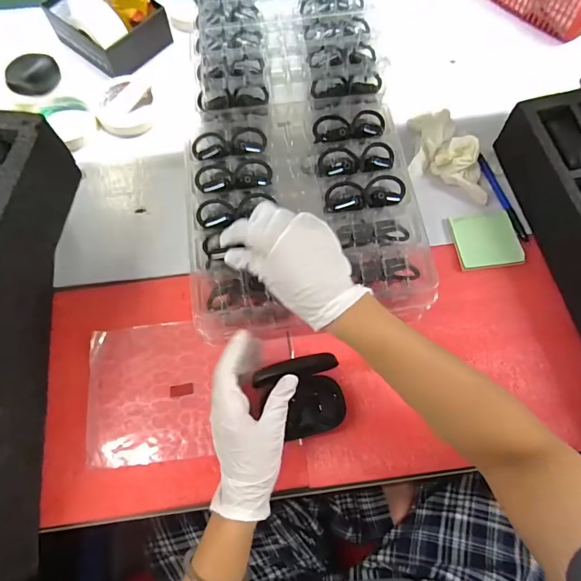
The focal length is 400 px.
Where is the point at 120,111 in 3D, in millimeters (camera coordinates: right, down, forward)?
(-249, -259, 610)

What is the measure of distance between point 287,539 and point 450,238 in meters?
0.464

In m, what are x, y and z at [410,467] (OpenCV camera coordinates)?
(0.122, 0.182, 0.396)

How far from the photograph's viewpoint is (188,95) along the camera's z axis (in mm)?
612

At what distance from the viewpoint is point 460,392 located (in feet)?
1.110

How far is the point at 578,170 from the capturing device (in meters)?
0.477

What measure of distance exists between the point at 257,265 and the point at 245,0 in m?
0.412

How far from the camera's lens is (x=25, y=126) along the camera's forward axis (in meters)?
0.399

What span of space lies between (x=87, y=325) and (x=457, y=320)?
1.449 ft

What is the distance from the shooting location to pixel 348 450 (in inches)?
16.27

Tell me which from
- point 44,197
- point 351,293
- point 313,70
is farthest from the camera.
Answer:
point 313,70

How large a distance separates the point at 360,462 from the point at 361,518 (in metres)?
0.233

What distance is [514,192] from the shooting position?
548 mm

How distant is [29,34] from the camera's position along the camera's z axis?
67.7 centimetres

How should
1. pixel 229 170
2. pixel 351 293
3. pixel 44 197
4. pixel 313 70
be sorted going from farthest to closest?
pixel 313 70 > pixel 229 170 > pixel 44 197 > pixel 351 293

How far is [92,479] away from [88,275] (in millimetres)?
252

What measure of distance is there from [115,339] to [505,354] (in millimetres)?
454

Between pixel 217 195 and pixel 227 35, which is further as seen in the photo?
pixel 227 35

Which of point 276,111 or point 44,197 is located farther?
point 276,111

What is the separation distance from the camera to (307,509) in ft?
1.872

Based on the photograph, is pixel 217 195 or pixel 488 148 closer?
pixel 217 195

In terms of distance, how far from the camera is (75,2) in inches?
25.02

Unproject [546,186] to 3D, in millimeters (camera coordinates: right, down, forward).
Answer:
(305, -121, 488)
